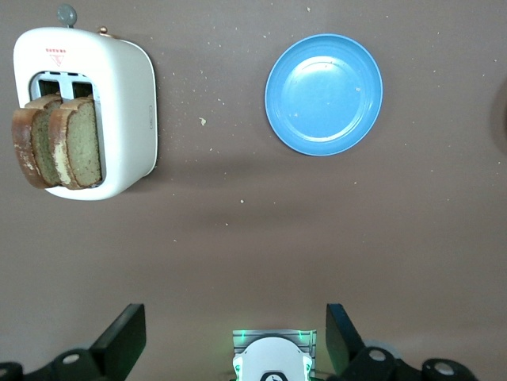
Would a gripper entering from the right border of the photo reach the toaster sooner than one entering from the left border?
no

To line up the gripper with the toaster, which way, right or left, should the gripper be moved in the camera's view?
left

